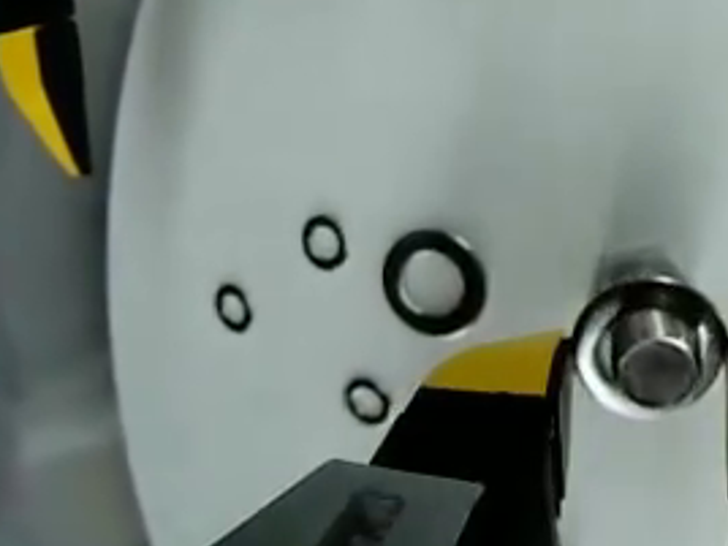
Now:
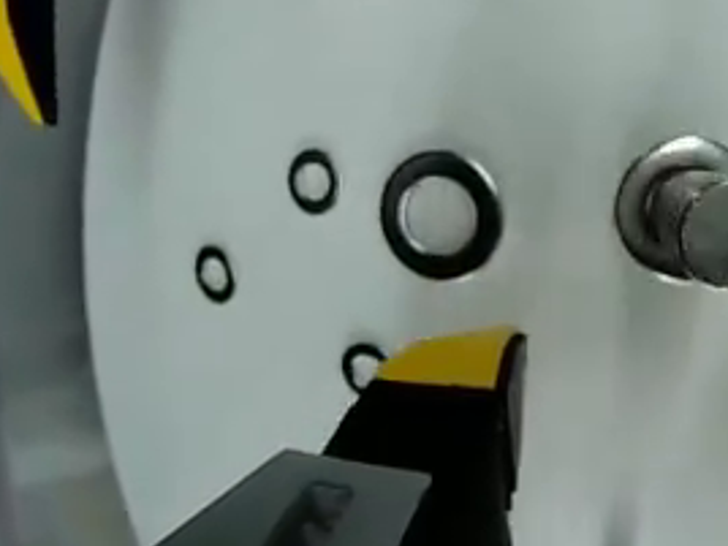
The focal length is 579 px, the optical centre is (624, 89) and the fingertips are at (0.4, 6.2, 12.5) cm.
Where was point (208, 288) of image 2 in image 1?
[227, 319]
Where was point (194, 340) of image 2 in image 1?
[213, 364]
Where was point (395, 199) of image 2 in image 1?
[395, 266]
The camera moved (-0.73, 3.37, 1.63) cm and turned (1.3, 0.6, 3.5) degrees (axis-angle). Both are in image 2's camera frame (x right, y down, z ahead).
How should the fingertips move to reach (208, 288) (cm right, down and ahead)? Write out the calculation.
In image 1: (227, 319)
Lens distortion: too large to triangulate
Depth by eye ≈ 14.8 cm
Right of the camera ≈ -13.9 cm
Down from the camera ≈ 6.6 cm
Offset = (right, down, depth) - fingertips = (-13.9, 6.6, 14.8) - (0.4, 6.2, 12.5) = (-14.3, 0.4, 2.3) cm
If I closed now, would that point be between the fingertips? no
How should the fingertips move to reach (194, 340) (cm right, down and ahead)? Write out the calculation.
In image 1: (213, 364)
Lens distortion: too large to triangulate
Depth by eye ≈ 14.5 cm
Right of the camera ≈ -15.0 cm
Down from the camera ≈ 8.7 cm
Offset = (right, down, depth) - fingertips = (-15.0, 8.7, 14.5) - (0.4, 6.2, 12.5) = (-15.4, 2.5, 2.0) cm
If I closed now, would that point be between the fingertips? no
